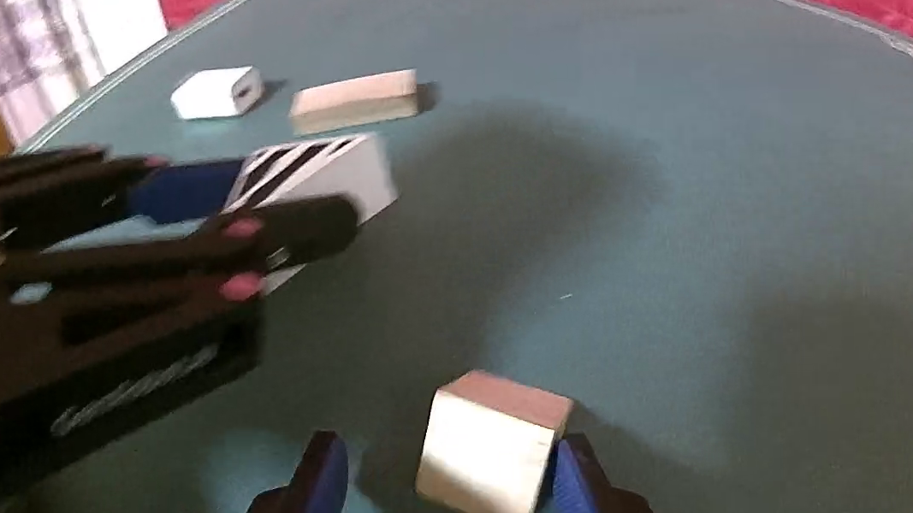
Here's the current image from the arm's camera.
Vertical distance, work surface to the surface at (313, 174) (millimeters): 43
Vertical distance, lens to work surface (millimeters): 126
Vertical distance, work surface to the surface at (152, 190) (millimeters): 53
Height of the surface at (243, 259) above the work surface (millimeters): 54
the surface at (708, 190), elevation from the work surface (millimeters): 0
